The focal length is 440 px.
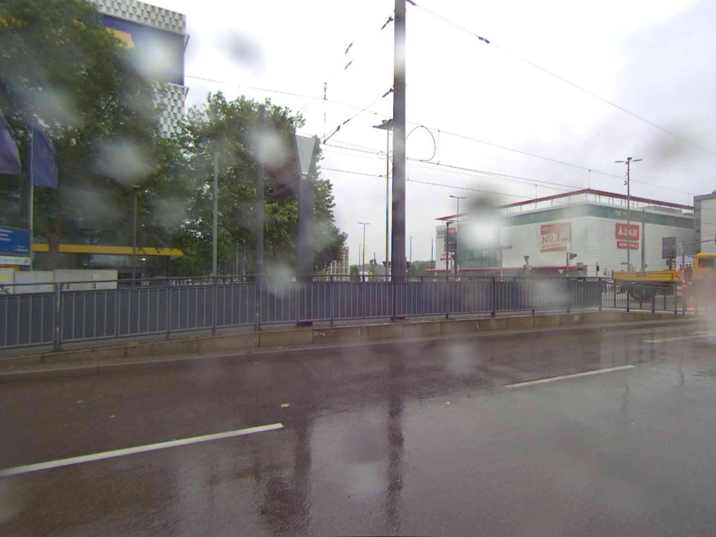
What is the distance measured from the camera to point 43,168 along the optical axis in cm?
2945

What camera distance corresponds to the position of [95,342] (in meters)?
6.88

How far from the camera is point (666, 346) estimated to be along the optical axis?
47.3ft

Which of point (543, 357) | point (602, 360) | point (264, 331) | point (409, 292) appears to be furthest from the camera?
point (602, 360)

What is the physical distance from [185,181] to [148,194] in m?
2.87

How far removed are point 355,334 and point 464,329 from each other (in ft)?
8.95

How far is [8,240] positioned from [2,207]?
2464cm

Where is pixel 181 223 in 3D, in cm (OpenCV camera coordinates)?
(-1452, -359, 3752)

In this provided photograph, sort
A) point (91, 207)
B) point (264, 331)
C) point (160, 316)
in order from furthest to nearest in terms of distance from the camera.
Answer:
point (91, 207), point (264, 331), point (160, 316)

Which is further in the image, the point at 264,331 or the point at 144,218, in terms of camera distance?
the point at 144,218

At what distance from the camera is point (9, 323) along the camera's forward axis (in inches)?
249

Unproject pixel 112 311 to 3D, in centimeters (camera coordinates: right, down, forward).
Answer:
(-369, 62, 694)

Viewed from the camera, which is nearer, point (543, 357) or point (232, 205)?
point (543, 357)

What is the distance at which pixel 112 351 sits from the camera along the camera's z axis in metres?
6.81

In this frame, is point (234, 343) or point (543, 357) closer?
point (234, 343)

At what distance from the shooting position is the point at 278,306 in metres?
8.15

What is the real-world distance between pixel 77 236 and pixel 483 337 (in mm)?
51542

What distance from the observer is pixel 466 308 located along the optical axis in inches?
401

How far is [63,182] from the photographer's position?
109ft

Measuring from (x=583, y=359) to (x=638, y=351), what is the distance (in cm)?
294

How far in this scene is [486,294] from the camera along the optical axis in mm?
10457

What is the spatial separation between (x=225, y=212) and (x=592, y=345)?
35.9 m

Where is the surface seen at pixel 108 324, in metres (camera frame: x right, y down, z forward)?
(-3.75, 0.82, 6.93)
